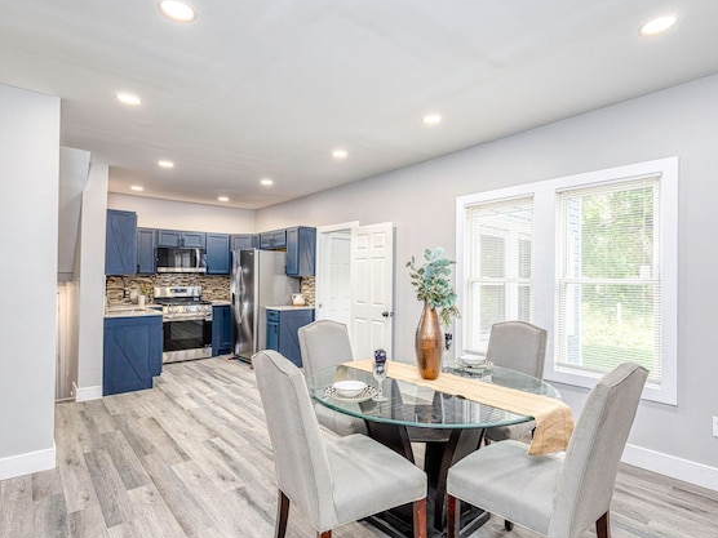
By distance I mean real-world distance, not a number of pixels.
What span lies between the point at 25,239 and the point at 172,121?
1.41m

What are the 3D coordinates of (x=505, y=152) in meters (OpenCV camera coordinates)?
(1.37, -1.08, 3.76)

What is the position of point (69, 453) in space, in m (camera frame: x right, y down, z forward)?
(-2.21, 1.41, 3.15)

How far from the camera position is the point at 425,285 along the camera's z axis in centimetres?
237

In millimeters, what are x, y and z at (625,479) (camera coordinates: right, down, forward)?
(1812, 1429, 2706)

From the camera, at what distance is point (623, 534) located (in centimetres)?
210

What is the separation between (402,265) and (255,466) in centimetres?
269

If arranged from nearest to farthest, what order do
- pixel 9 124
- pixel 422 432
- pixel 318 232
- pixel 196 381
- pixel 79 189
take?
pixel 422 432 → pixel 9 124 → pixel 79 189 → pixel 196 381 → pixel 318 232

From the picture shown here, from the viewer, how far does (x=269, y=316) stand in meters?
6.12

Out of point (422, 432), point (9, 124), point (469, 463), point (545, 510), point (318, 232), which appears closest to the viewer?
point (545, 510)

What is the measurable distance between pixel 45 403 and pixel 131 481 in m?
0.89

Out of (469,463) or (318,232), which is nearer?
(469,463)

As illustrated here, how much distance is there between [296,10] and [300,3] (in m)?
0.06

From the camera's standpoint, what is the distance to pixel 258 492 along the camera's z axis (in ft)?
8.43

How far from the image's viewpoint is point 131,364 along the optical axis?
4.77m

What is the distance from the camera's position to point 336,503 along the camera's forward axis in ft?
5.23

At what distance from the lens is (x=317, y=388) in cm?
224

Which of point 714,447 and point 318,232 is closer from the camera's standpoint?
point 714,447

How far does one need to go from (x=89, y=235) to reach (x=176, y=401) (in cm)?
207

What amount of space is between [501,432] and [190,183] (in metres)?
5.20

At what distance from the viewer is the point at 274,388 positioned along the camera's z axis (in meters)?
1.65

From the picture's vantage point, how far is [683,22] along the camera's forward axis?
2.04m

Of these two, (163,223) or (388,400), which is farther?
(163,223)
